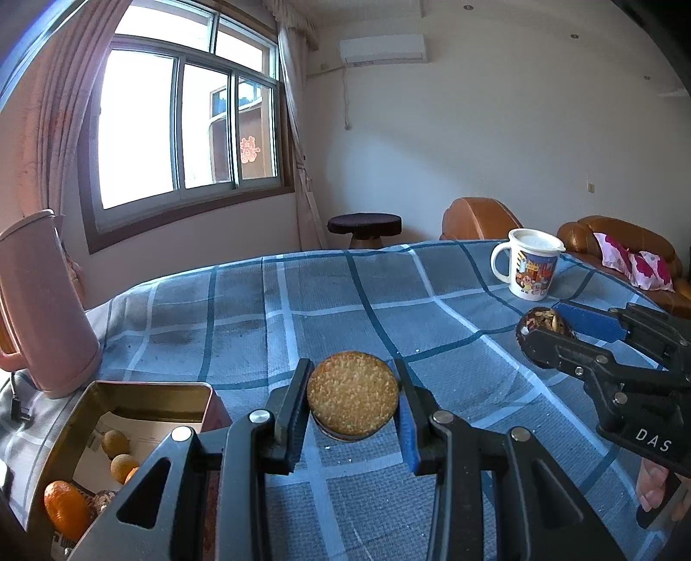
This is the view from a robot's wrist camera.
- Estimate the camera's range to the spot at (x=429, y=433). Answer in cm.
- The spot at (x=429, y=433) sits about 7.4cm away.
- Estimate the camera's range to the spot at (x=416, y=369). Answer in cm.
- The spot at (x=416, y=369) sits about 24.7cm away.
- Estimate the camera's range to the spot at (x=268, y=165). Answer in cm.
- The spot at (x=268, y=165) sits about 205.2cm away.
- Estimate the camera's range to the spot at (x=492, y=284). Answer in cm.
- The spot at (x=492, y=284) sits about 40.4cm away.
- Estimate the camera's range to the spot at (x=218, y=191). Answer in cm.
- The spot at (x=218, y=191) sits about 146.7cm away.
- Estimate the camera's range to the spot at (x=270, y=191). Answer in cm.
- The spot at (x=270, y=191) sits about 193.1cm away.
